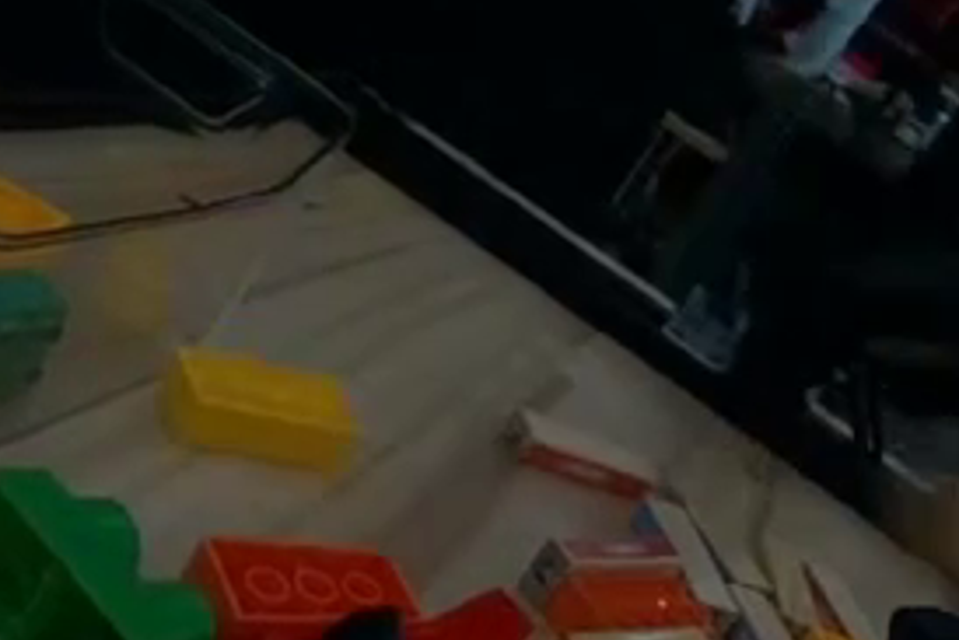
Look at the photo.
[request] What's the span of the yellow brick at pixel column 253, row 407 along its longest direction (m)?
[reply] Approximately 0.069m.
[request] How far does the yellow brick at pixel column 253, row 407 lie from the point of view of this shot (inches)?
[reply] About 15.9in.
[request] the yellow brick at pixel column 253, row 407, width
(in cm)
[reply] About 3.6cm.
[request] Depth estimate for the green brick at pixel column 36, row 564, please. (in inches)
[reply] I'd estimate 10.9in.
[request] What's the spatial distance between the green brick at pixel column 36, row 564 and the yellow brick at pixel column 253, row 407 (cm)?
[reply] 13.7cm or so.
